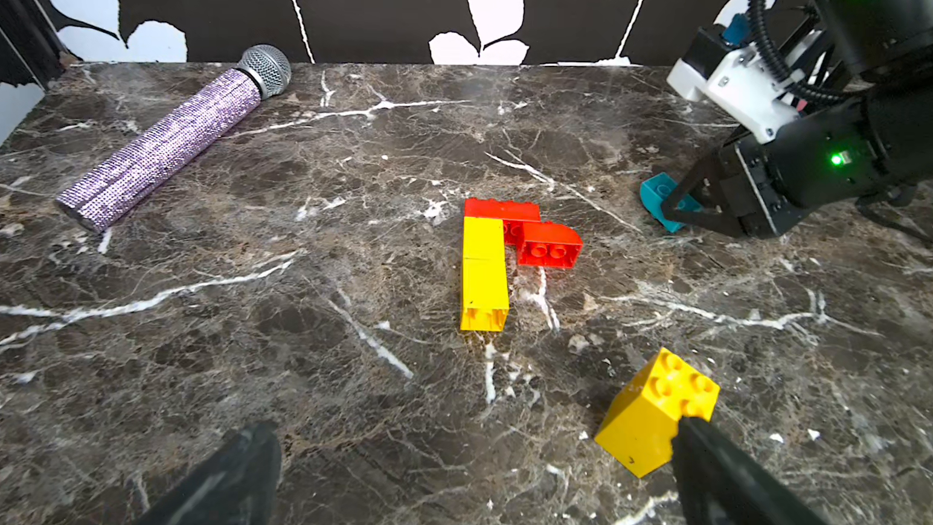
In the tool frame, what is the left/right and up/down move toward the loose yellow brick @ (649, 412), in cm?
right 9.2 centimeters / down 9.3 centimeters

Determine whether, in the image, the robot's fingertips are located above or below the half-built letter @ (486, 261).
below

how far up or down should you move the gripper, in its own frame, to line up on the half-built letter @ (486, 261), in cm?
down 8.3 centimeters

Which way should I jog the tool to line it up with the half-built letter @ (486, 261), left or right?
right

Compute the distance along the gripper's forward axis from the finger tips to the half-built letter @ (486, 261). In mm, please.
roughly 189 millimeters

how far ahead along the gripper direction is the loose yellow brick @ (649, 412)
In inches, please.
roughly 3.0 inches

